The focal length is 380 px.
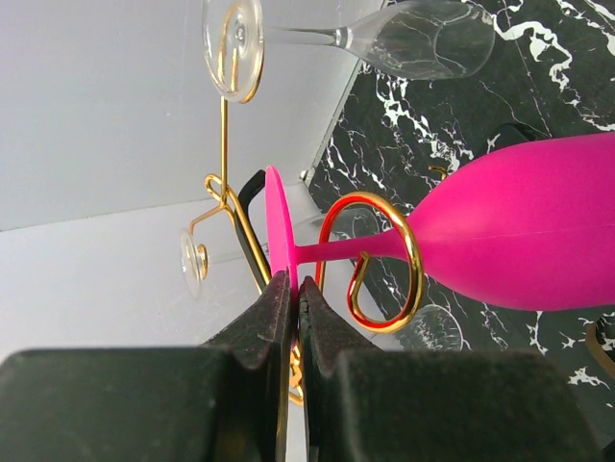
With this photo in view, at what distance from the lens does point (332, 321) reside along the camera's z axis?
0.093 meters

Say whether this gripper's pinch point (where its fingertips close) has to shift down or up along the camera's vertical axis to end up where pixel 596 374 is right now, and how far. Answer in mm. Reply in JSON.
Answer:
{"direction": "down", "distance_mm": 102}

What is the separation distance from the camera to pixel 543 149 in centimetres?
15.3

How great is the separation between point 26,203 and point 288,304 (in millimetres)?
555

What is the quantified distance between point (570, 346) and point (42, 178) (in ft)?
2.073

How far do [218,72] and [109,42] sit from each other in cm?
26.7

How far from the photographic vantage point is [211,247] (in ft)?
2.003

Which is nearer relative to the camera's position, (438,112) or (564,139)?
(564,139)

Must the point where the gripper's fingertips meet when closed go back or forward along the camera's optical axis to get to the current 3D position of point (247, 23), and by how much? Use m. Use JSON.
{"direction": "forward", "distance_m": 0.048}

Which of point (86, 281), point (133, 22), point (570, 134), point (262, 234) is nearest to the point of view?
point (570, 134)

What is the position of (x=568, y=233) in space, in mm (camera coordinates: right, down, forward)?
(97, 0, 135)

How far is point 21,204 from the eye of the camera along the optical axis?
0.510 m

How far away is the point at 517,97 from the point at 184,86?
383 millimetres

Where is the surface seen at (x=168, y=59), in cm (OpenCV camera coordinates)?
(-15.8, -20.8, 44.8)

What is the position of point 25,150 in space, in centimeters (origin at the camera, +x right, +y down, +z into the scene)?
(-34.0, -10.2, 46.0)

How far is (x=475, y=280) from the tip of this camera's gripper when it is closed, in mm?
70

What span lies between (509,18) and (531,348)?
313 mm

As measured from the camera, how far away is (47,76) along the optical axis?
1.338ft

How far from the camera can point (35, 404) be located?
0.101ft

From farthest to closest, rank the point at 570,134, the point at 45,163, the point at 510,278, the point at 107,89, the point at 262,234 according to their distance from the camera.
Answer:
the point at 262,234
the point at 45,163
the point at 107,89
the point at 570,134
the point at 510,278

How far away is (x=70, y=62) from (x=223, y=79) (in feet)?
0.952

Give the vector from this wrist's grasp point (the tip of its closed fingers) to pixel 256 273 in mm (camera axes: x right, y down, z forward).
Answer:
(-27, 7, 97)

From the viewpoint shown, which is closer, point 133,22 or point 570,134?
point 570,134

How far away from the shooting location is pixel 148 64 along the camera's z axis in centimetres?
44.3

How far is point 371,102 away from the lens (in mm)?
520

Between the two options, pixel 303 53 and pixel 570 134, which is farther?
pixel 303 53

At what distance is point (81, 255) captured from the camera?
21.19 inches
